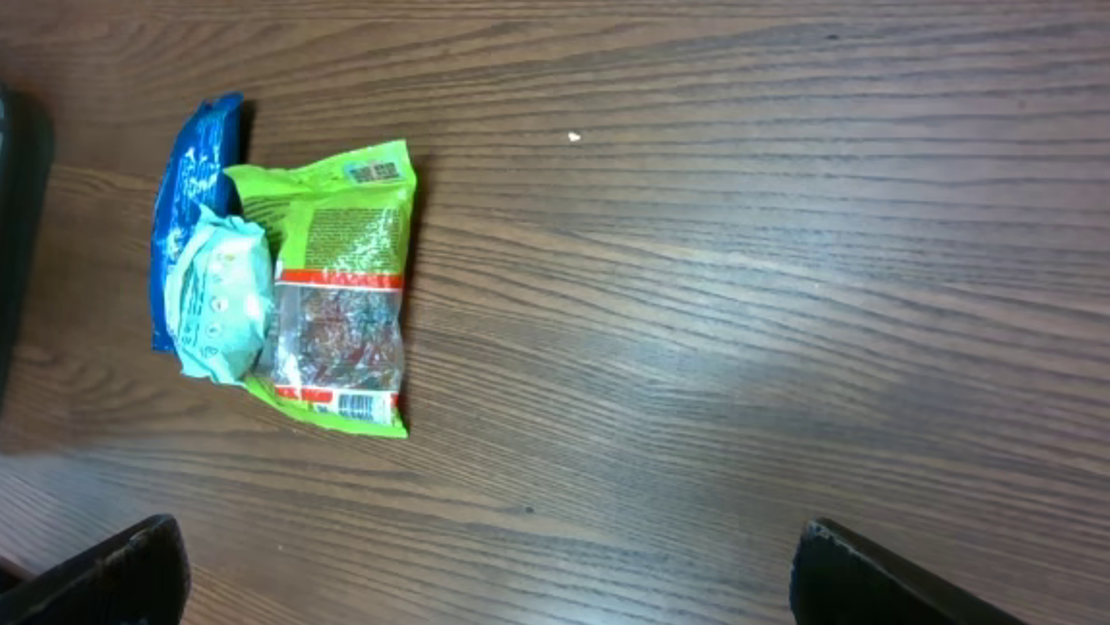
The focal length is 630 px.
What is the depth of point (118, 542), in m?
0.081
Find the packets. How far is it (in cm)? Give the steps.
Position in the image: (347, 295)
Opposite edges: (320, 161), (351, 432)
Size in the image = √((351 - 320)² + (432 - 161)²) = 273 px
Physical size ≈ 17.2 cm
Depth = focal length × physical size / size in the image = 630 × 17.2 / 273 = 39.7 cm
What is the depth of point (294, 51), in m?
0.445
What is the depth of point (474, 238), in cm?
38.4
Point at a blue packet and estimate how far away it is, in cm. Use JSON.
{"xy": [192, 177], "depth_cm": 43.2}
